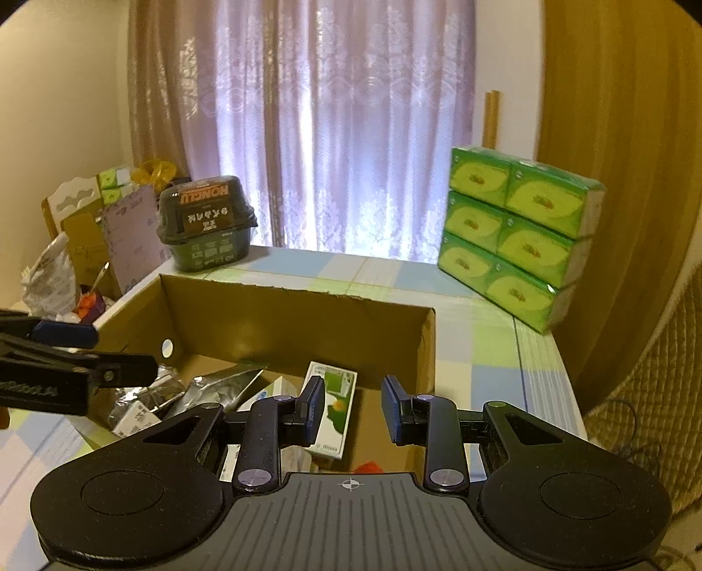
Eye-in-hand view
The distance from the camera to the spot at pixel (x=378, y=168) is 136.7 centimetres.
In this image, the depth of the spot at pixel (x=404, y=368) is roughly 35.1 centimetres.
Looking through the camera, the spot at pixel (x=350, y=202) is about 149.9 centimetres away.
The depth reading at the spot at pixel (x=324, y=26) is 101.7 centimetres.
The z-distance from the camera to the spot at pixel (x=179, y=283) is 35.8 centimetres.
